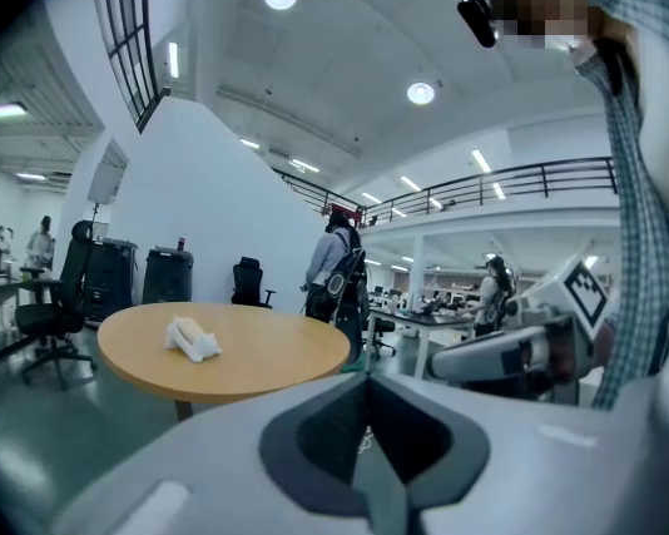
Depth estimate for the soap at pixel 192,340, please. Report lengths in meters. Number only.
0.40
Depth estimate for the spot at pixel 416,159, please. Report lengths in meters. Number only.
4.41
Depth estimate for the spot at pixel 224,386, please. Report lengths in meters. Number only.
0.31
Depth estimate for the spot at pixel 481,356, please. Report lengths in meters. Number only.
0.11
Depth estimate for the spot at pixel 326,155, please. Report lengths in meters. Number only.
6.12
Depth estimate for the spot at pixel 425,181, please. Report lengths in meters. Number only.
5.53
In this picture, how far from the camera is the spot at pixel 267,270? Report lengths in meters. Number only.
3.06
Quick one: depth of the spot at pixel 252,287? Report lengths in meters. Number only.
2.76
